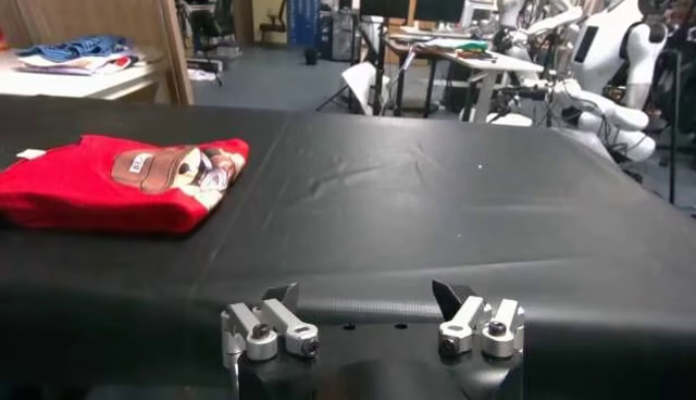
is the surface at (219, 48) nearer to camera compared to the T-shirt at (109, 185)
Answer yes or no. no
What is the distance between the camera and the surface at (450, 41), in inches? Maybe 75.3 in.
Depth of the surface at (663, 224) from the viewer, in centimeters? About 46.0 cm.
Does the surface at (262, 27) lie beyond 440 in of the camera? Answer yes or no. no
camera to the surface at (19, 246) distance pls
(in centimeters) Its depth is about 35.6 cm.
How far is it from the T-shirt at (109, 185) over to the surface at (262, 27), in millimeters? Straight line: 7216 mm.
